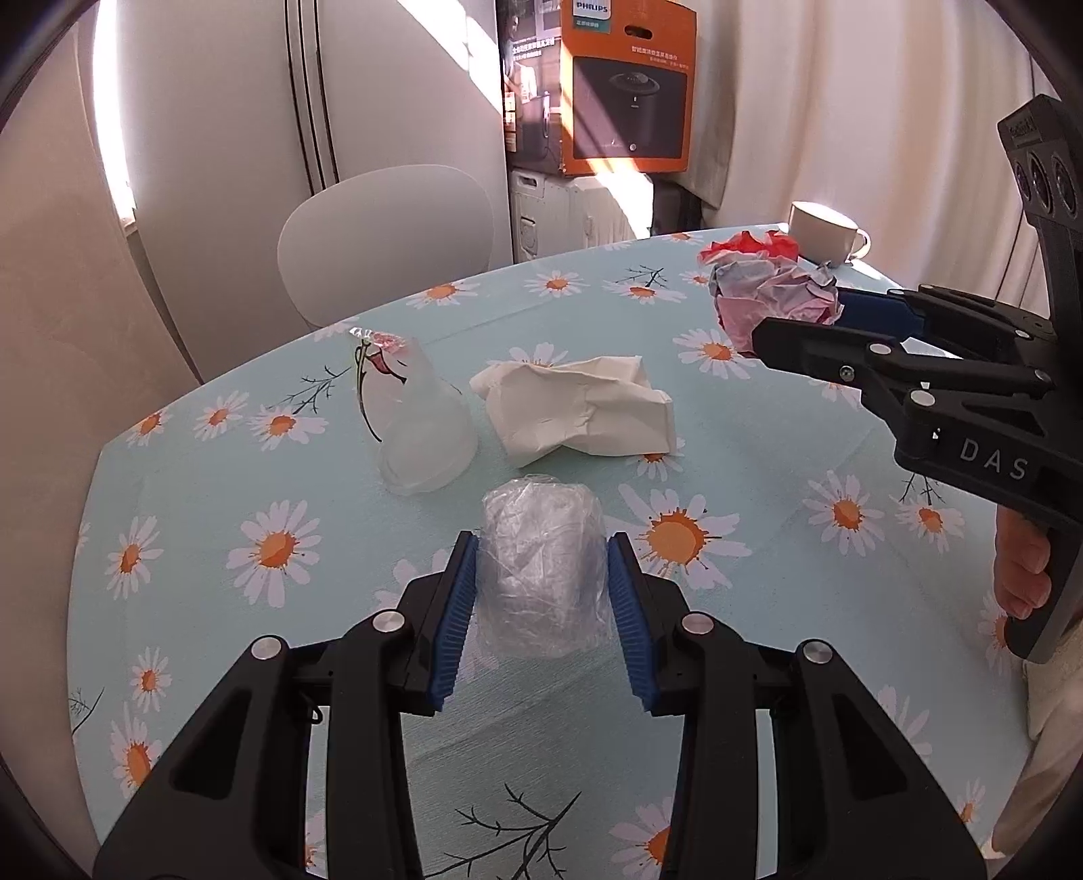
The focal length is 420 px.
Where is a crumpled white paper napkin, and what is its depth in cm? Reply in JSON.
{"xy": [583, 413], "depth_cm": 19.7}
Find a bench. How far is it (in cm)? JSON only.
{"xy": [204, 487], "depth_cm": 20.4}
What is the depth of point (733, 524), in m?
0.18
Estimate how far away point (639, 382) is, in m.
0.22
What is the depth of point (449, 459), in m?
0.20
